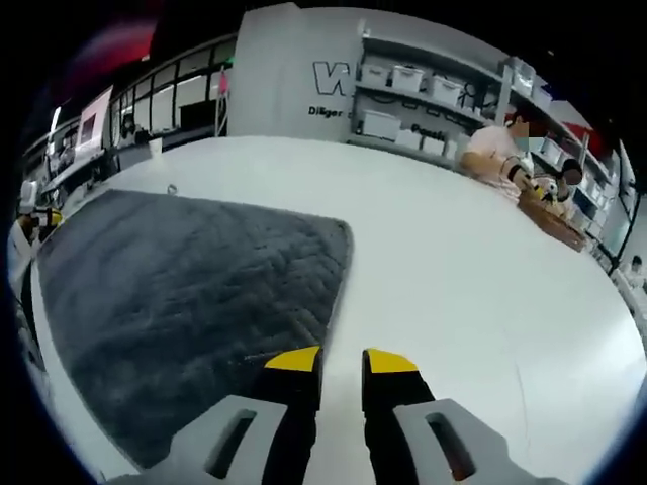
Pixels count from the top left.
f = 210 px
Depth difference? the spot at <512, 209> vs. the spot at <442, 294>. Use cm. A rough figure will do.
20 cm
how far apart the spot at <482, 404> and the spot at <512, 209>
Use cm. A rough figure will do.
47 cm
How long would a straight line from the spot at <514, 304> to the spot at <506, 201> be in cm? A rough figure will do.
39 cm
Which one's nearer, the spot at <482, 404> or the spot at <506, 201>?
the spot at <482, 404>
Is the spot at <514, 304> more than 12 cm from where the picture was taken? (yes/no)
yes
